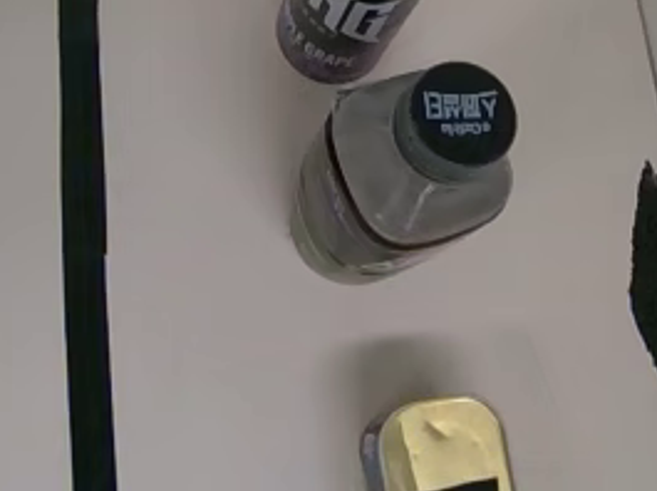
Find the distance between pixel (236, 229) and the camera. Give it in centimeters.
approximately 46.9 centimetres
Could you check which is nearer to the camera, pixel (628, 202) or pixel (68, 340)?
pixel (68, 340)
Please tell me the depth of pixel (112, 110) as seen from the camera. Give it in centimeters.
approximately 46.8 centimetres
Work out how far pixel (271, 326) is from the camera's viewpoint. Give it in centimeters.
approximately 46.4 centimetres
